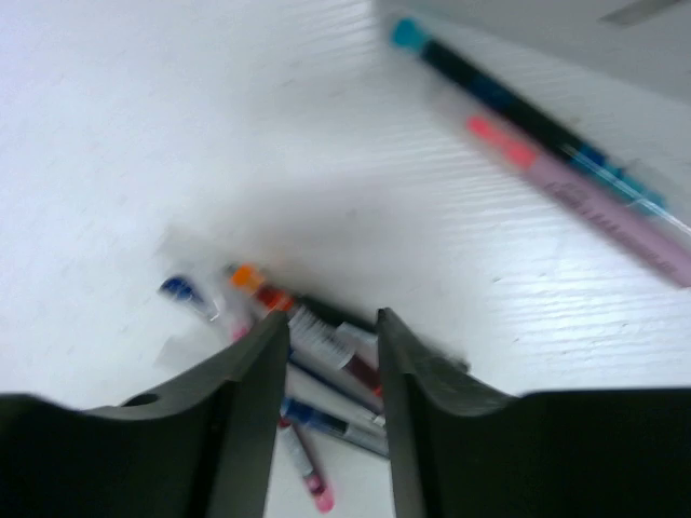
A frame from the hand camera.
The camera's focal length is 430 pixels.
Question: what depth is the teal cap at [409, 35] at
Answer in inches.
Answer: ~5.6 inches.

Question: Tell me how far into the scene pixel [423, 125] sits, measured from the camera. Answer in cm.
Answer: ~15.6 centimetres.

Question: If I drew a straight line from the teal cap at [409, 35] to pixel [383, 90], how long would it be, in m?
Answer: ~0.020 metres.

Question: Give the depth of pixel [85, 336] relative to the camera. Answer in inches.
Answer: ~8.2 inches.

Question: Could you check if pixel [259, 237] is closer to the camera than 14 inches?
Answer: Yes.

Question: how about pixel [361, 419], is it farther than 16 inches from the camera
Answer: No.

